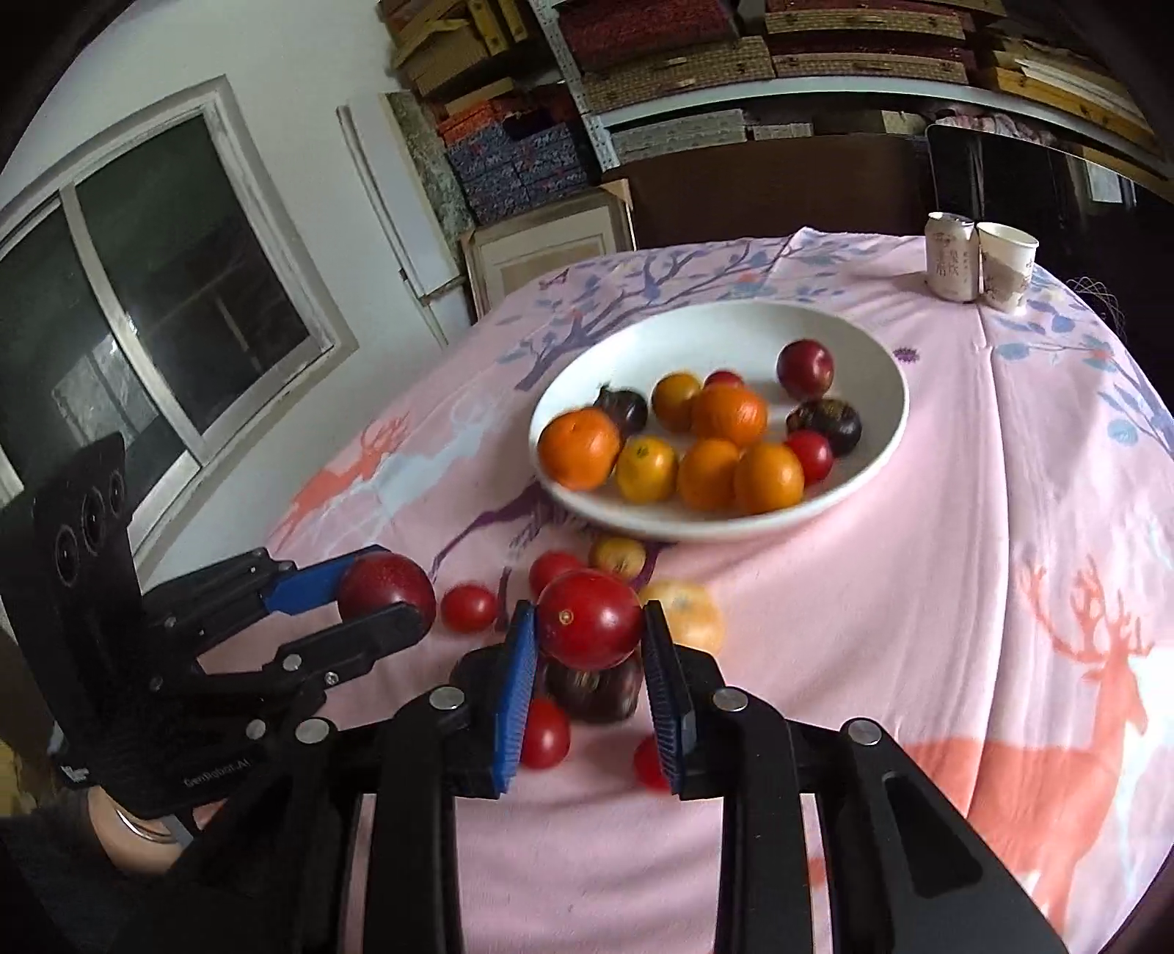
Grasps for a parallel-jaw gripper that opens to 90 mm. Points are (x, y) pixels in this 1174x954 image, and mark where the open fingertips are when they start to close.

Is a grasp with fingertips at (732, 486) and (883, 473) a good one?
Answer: No

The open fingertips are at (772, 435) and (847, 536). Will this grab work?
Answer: Yes

